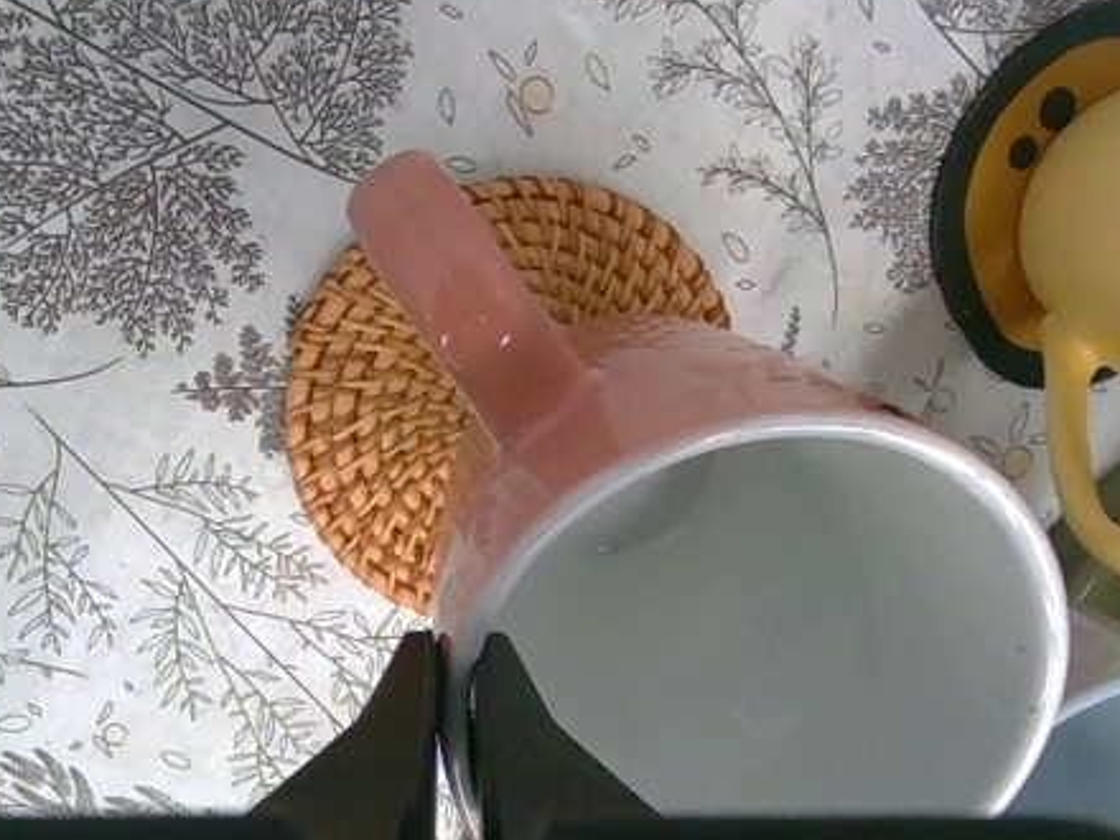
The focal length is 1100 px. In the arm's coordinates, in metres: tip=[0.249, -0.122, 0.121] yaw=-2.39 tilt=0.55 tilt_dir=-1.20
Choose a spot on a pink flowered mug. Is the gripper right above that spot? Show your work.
Pink flowered mug: at (757, 568)
Going straight down, the gripper lands at: (367, 420)
Gap right in the image ≈ 0.055 m
Gap up in the image ≈ -0.005 m
Image right, in the arm's axes = (cos(yaw), sin(yaw)) = (cos(-2.39), sin(-2.39)) = (-0.731, -0.683)
Image up, in the arm's axes = (-sin(yaw), cos(yaw)) = (0.683, -0.731)
Move = gap right × image right + gap up × image up = 0.055 × (-0.731, -0.683) + (-0.005) × (0.683, -0.731) = (-0.044, -0.034) m
Goal = tip + move = (0.249, -0.122) + (-0.044, -0.034) = (0.205, -0.156) m
Distance to move = √((-0.044)² + (-0.034)²) = 0.056 m
Lined up (within 0.02 m)? 0.056 ≥ 0.02, so no
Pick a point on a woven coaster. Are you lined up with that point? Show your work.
Woven coaster: at (599, 253)
Going straight down, the gripper lands at: (367, 420)
Gap right in the image ≈ 0.050 m
Gap up in the image ≈ 0.037 m
Image right, in the arm's axes = (cos(yaw), sin(yaw)) = (cos(-2.39), sin(-2.39)) = (-0.731, -0.683)
Image up, in the arm's axes = (-sin(yaw), cos(yaw)) = (0.683, -0.731)
Move = gap right × image right + gap up × image up = 0.050 × (-0.731, -0.683) + 0.037 × (0.683, -0.731) = (-0.011, -0.061) m
Goal = tip + move = (0.249, -0.122) + (-0.011, -0.061) = (0.238, -0.183) m
Distance to move = √((-0.011)² + (-0.061)²) = 0.062 m
Lined up (within 0.02 m)? 0.062 ≥ 0.02, so no
